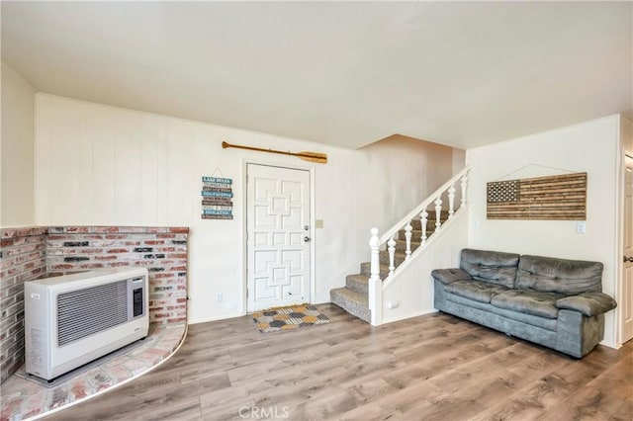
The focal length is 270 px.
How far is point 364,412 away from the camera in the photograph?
5.85ft

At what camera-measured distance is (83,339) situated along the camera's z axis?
2.15 meters

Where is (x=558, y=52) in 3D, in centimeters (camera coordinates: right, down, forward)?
(165, -108, 183)

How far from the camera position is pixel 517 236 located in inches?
144

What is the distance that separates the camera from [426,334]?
3.05 metres

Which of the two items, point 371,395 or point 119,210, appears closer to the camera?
point 371,395

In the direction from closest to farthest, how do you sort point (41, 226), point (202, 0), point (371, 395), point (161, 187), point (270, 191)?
point (202, 0), point (371, 395), point (41, 226), point (161, 187), point (270, 191)

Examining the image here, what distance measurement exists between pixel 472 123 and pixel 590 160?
1.34 meters

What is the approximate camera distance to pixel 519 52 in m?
1.84

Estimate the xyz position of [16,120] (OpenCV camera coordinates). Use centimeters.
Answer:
(-254, -77, 227)

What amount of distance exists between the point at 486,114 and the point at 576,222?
170 cm

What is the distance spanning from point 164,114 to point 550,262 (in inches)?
187

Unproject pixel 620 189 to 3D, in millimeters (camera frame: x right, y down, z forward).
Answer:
(3221, -225, 2848)

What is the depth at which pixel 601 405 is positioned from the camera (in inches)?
74.4

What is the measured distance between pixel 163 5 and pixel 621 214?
444 cm

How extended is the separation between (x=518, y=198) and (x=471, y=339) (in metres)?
2.02

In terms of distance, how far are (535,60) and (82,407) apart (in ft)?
12.9

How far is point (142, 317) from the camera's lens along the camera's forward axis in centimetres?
262

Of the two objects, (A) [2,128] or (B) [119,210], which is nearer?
(A) [2,128]

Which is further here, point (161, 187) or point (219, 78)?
point (161, 187)

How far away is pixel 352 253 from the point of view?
4.38m

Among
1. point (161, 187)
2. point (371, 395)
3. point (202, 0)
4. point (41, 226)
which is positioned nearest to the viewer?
point (202, 0)

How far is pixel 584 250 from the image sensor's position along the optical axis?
307 cm
